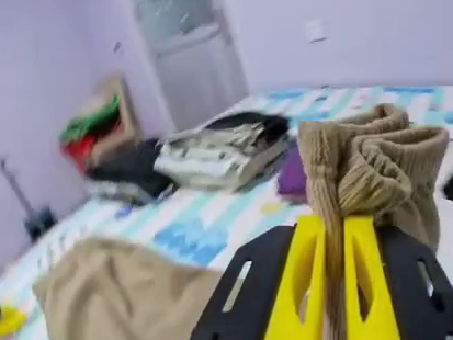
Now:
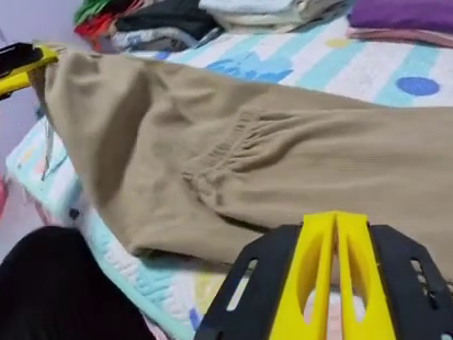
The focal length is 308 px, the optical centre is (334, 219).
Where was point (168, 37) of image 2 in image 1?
[129, 195]
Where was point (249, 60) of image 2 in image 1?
[194, 228]
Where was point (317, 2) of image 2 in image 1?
[256, 161]
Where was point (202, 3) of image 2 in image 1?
[156, 165]
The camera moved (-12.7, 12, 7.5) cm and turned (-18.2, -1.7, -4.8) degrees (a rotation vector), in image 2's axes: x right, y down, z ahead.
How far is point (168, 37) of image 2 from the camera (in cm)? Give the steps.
Same point in image 1: (129, 195)
Lens distortion: too large to triangulate
Depth by eye ≈ 69.1 cm
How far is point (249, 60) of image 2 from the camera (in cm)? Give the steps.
Same point in image 1: (194, 228)
Lens distortion: too large to triangulate
Depth by eye ≈ 61.4 cm
